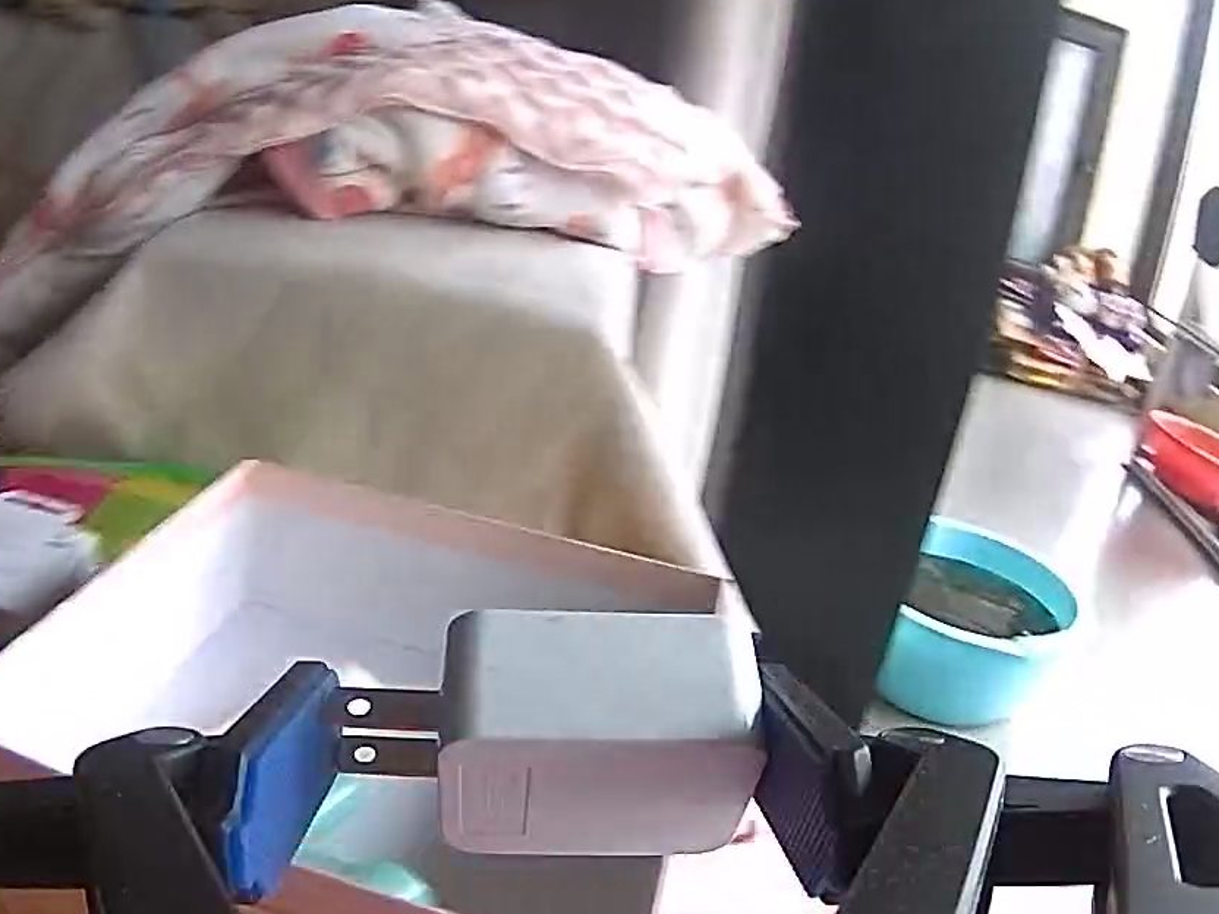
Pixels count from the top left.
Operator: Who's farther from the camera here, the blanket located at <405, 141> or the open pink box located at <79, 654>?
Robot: blanket
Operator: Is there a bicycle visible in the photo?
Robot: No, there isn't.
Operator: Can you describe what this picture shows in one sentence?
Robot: A black gripper with blue pads holds a white plug charger above an open box, with a floral pink and white cloth behind it and a turquoise tub off to the right.
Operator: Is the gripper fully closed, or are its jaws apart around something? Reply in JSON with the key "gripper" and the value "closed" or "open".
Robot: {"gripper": "open"}
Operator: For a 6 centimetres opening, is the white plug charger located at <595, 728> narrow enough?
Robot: Yes.
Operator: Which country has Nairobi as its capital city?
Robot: Nairobi is the capital of Kenya.
